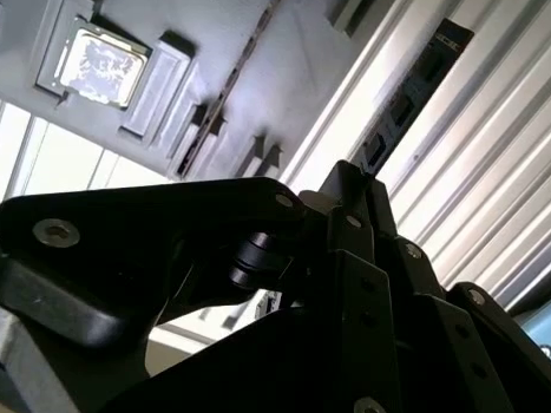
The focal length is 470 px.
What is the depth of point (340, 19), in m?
0.221
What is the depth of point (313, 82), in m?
0.249
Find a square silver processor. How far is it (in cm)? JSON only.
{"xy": [100, 64], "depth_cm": 22.6}
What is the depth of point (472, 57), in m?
0.253
